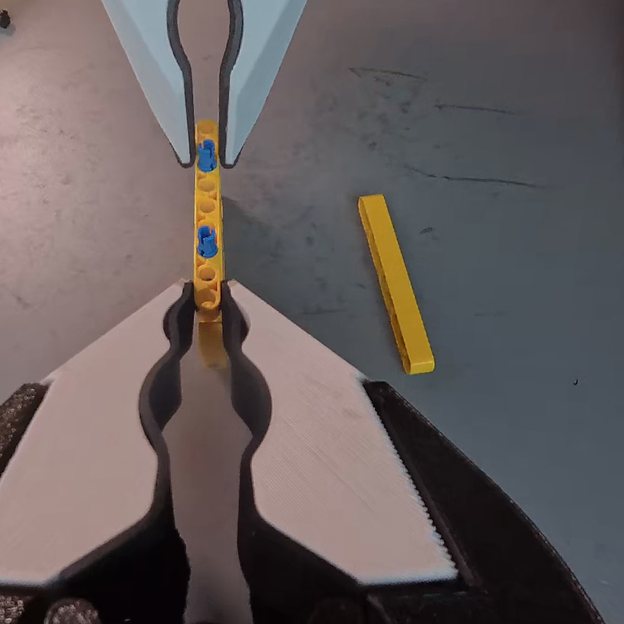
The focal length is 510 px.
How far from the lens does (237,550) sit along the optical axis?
0.150m

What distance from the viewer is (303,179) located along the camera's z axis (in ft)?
0.696

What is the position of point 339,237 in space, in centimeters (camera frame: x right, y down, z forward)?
(0.7, -2.8, 20.3)

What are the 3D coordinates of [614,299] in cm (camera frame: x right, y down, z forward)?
(10.3, -0.3, 20.7)

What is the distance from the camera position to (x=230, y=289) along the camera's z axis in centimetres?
12.7

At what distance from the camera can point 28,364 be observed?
0.163 m

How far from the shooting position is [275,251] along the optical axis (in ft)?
0.644

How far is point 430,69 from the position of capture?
24.6 centimetres

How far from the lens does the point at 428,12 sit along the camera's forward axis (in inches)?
10.27

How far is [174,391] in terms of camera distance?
0.105m

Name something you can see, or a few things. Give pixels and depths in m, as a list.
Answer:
- yellow beam (207,218): 0.151 m
- grey counter (69,192): 0.194 m
